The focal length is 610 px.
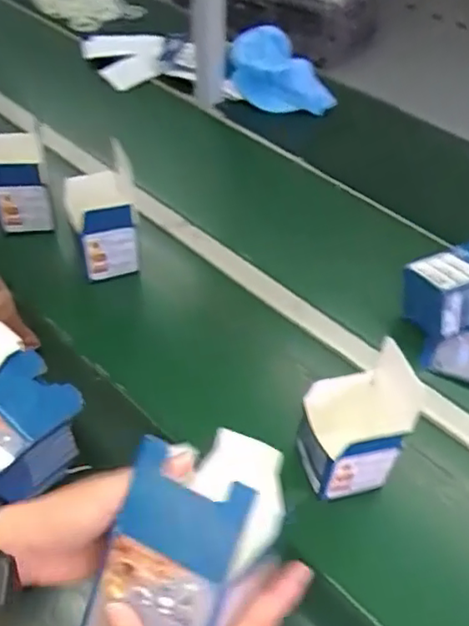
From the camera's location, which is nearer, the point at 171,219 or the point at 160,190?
the point at 171,219

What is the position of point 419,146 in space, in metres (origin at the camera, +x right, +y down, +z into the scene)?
(0.344, -0.309, 1.140)

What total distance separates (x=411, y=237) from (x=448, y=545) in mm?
500

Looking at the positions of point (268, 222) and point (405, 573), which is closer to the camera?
point (405, 573)

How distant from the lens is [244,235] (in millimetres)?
1285

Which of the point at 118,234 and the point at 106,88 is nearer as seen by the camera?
the point at 118,234

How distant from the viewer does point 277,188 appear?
1.184 m

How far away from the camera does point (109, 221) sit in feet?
2.696

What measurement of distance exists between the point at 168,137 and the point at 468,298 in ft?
2.234

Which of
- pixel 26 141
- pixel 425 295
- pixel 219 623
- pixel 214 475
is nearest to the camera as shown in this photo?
pixel 219 623

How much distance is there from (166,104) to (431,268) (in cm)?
64.3

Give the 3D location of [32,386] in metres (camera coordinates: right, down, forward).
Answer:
(-0.195, 0.072, 0.584)

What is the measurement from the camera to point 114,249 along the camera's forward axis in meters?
0.855

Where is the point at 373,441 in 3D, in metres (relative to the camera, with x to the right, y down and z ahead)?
(0.139, 0.128, 0.598)

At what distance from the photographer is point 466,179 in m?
1.184

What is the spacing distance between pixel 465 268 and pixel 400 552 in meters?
0.419

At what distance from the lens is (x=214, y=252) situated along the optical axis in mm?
948

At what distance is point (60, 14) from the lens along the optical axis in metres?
1.302

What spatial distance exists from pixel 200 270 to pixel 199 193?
1.322ft

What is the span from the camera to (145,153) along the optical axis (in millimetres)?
1234

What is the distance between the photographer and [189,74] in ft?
3.864

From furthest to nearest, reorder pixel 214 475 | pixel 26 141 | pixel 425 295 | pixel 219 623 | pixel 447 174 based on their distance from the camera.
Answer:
pixel 447 174 > pixel 26 141 > pixel 425 295 > pixel 214 475 > pixel 219 623

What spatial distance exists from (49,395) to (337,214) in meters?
0.702
